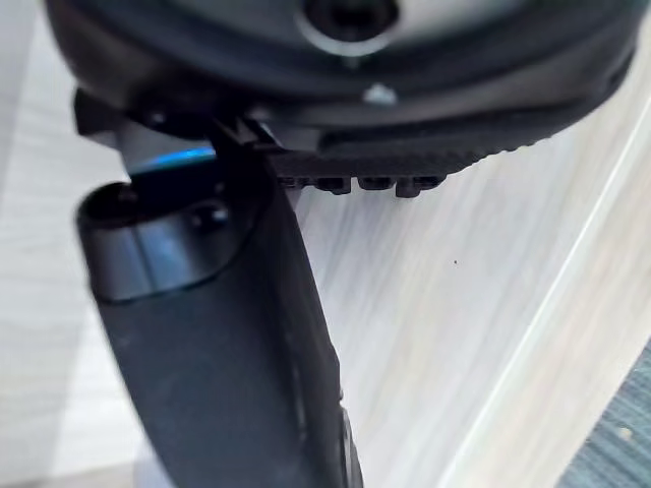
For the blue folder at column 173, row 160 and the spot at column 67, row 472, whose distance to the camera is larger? spot at column 67, row 472
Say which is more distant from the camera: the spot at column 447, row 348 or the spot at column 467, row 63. spot at column 447, row 348
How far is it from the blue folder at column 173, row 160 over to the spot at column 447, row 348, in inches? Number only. 6.3
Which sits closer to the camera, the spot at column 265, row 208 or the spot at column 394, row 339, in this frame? spot at column 265, row 208
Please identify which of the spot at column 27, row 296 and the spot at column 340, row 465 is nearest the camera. spot at column 340, row 465
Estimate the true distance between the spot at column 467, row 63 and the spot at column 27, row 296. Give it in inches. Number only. 16.9
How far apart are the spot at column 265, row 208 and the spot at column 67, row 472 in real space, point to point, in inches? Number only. 24.0
